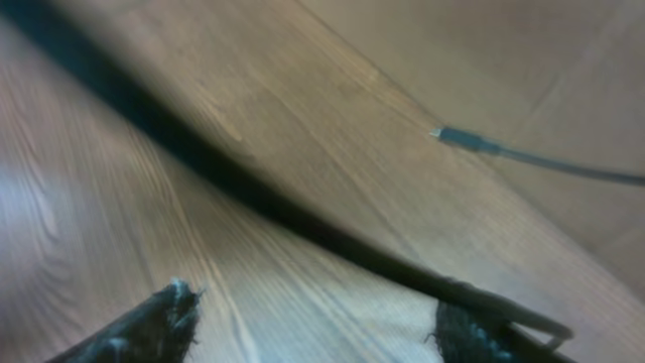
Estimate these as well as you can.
1. depth from camera for the point at [200, 163]
Measure in millimeters. Digits only.
488
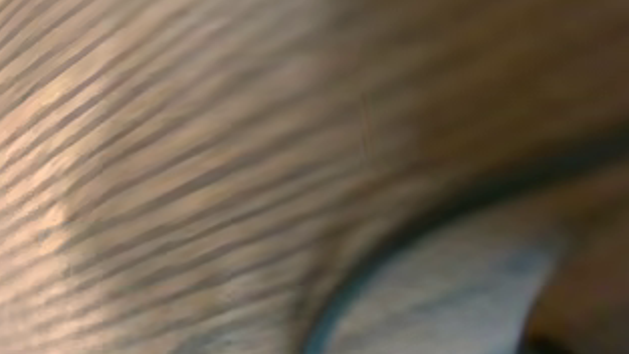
2. depth from camera for the point at [33, 45]
Measure in millimeters. Digits only.
118
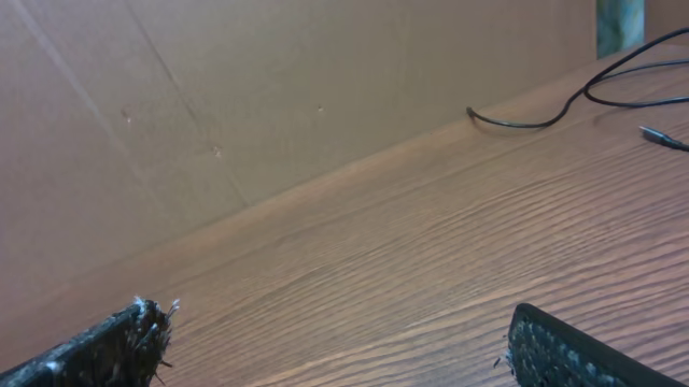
3. depth from camera for the point at [467, 356]
Measure in millimeters. Digits only.
253
